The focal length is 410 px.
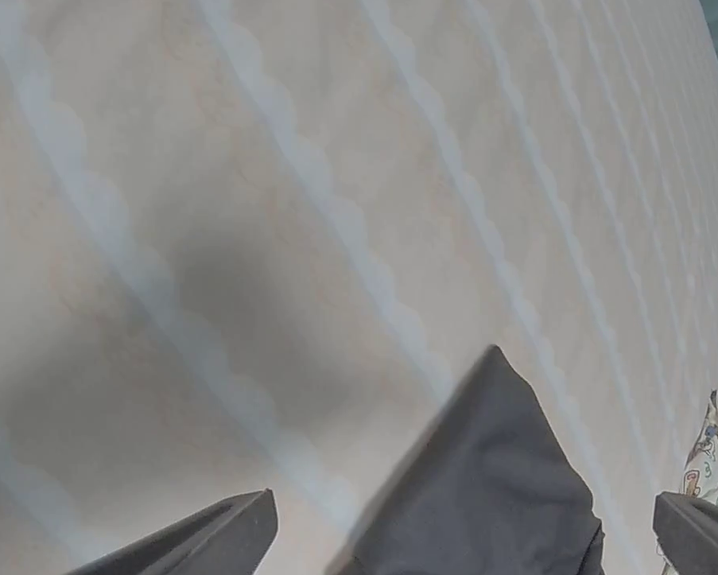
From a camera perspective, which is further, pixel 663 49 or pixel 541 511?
pixel 663 49

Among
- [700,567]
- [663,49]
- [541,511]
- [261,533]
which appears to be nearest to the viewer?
[700,567]

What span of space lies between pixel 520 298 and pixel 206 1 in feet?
0.724

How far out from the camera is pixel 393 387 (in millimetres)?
189

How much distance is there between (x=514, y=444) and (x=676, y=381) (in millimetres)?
335

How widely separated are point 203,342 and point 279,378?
3.2cm

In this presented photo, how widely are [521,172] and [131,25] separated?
21.6 centimetres

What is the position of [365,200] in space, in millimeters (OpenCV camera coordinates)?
(2, -39, 185)

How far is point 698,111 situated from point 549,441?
65.5 centimetres

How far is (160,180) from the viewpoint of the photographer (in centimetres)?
14.4

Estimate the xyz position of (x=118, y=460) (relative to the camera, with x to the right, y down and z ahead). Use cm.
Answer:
(-8.5, 5.7, 13.1)

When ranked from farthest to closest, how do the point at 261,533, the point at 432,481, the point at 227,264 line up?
the point at 432,481 > the point at 227,264 > the point at 261,533

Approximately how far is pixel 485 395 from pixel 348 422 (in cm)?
7.5

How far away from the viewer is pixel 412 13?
199 mm

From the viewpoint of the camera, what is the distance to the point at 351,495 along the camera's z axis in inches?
6.86

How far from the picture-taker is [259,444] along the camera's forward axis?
0.156m

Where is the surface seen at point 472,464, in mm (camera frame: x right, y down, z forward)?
(54, 89, 190)

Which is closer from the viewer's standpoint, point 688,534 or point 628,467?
point 688,534

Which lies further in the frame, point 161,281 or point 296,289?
point 296,289

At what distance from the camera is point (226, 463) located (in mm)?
149

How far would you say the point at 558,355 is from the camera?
0.256 metres

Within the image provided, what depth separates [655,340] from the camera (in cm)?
34.6

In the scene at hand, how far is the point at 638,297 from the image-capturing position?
327 mm
